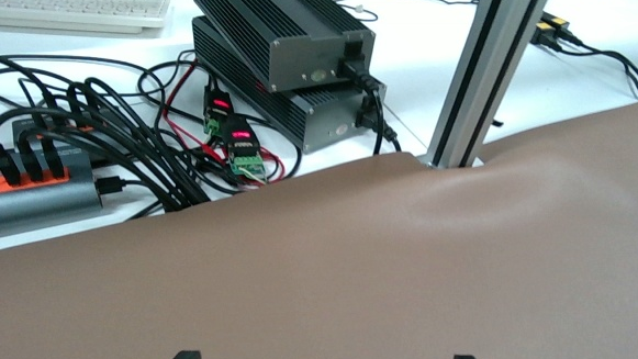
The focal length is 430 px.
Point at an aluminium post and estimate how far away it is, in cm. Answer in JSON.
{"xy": [482, 63], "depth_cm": 38.0}
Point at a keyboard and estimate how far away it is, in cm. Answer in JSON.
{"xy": [82, 10], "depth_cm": 58.9}
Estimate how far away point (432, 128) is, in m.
0.551
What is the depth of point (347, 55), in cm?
45.1
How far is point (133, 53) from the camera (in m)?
0.566
